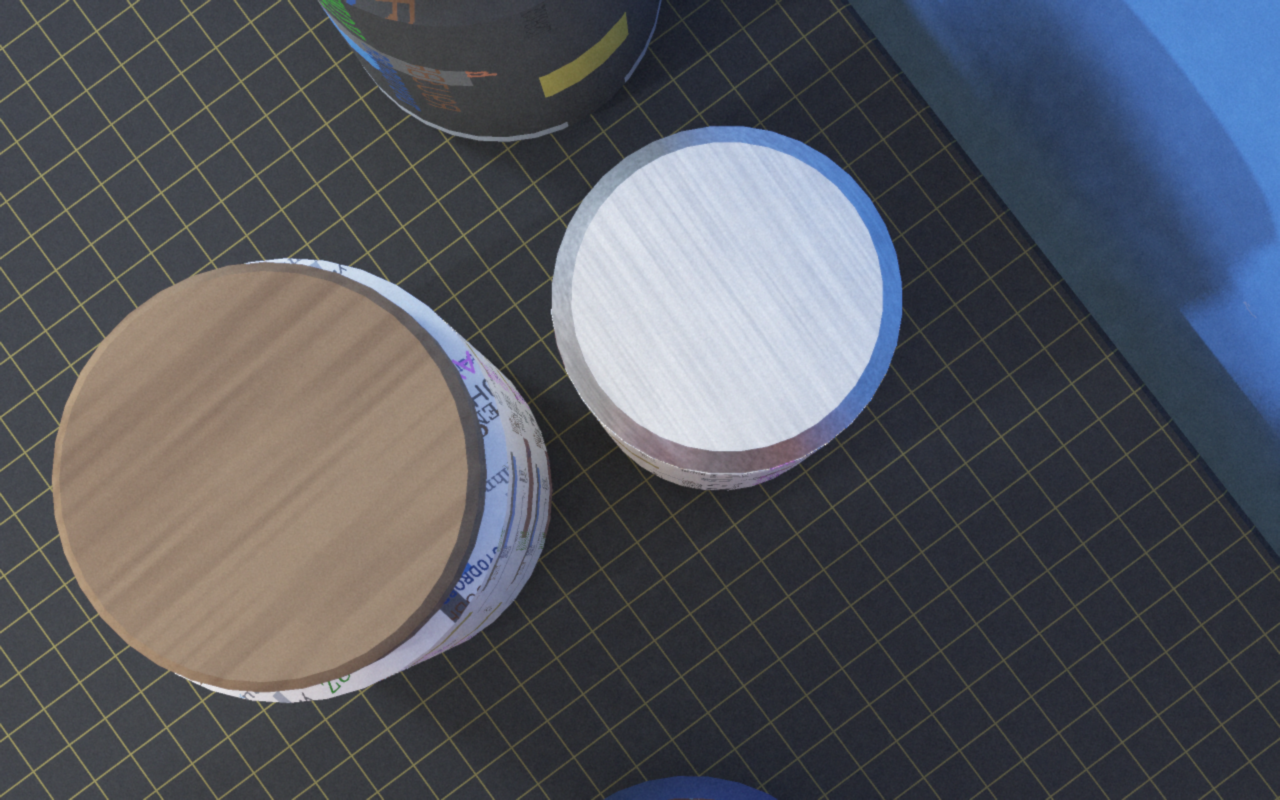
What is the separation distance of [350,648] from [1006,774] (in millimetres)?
198

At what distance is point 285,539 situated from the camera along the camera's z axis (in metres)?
0.327

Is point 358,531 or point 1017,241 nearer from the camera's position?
point 358,531

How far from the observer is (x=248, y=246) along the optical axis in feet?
1.541

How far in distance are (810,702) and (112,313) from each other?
0.202 metres

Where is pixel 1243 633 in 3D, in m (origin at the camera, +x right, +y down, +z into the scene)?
(0.149, 0.058, 0.456)

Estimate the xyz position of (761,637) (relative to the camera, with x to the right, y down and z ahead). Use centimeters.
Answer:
(3.0, 5.9, 45.9)

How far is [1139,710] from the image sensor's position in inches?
17.91

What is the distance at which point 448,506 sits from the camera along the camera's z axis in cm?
32.7

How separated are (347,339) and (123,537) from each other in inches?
2.09

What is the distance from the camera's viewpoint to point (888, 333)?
1.126ft

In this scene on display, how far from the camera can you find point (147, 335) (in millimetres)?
331

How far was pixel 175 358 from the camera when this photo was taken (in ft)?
1.084

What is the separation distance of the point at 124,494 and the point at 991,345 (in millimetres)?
227

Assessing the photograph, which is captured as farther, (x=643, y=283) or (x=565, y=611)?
(x=565, y=611)

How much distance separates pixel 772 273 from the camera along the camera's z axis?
343mm
